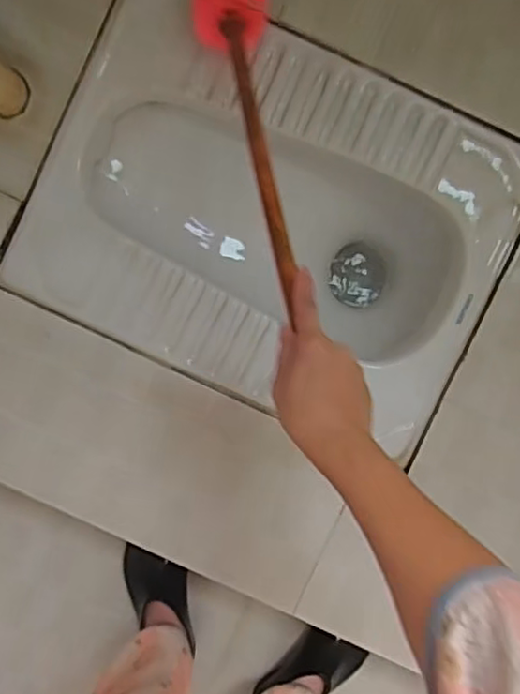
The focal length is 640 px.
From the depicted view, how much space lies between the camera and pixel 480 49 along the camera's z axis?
0.696 metres

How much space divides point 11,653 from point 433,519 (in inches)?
34.44

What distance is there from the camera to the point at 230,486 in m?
0.756

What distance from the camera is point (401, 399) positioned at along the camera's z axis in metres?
0.746

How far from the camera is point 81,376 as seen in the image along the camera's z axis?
0.733 meters

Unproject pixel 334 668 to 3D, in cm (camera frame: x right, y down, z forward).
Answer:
(10.7, 46.4, 94.8)

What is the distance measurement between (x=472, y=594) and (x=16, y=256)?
595 millimetres

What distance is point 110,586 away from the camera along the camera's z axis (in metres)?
0.994

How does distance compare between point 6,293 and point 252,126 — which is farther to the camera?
point 6,293

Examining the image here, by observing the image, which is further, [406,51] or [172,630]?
[172,630]

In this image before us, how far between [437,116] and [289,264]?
31.3 cm

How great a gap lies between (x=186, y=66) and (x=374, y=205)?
301 mm

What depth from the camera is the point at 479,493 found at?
0.736 metres

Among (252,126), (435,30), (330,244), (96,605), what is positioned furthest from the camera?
(96,605)

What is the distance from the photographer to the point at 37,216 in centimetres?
71.7

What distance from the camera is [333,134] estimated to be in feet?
2.366

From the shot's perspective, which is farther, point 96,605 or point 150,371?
point 96,605

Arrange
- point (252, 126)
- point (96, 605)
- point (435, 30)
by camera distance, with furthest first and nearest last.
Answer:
point (96, 605)
point (435, 30)
point (252, 126)

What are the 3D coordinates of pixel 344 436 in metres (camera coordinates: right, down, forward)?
(0.055, 0.058, 0.420)

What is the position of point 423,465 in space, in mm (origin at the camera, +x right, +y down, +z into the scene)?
(187, 135, 741)

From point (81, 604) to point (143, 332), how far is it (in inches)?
20.16

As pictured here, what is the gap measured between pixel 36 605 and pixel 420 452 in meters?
0.648

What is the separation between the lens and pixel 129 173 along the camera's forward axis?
2.548ft
